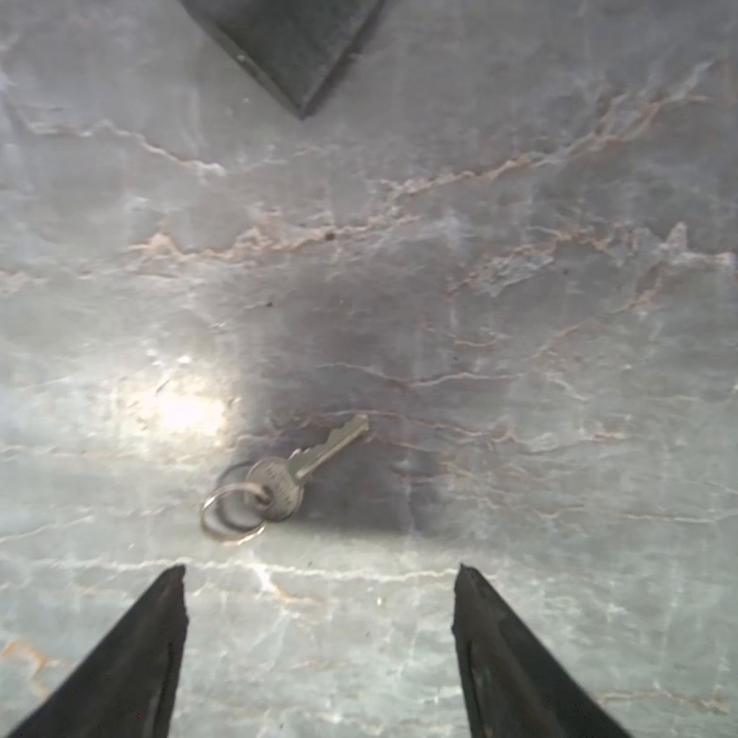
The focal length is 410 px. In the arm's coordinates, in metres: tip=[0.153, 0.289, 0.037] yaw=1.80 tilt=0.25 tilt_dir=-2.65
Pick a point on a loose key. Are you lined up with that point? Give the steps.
Loose key: at (285, 486)
Going straight down, the gripper lands at: (321, 518)
Error right in the picture ≈ -0.010 m
Error up in the picture ≈ 0.010 m
Picture right, in the arm's axes = (cos(yaw), sin(yaw)) = (cos(1.80), sin(1.80)) = (-0.227, 0.974)
Picture up, in the arm's axes = (-sin(yaw), cos(yaw)) = (-0.974, -0.227)
Move = error right × picture right + error up × picture up = -0.010 × (-0.227, 0.974) + 0.010 × (-0.974, -0.227) = (-0.007, -0.012) m
Goal = tip + move = (0.153, 0.289) + (-0.007, -0.012) = (0.146, 0.277) m
Length of the move = √((-0.007)² + (-0.012)²) = 0.014 m
Lined up (within 0.02 m)? 0.014 < 0.02, so yes
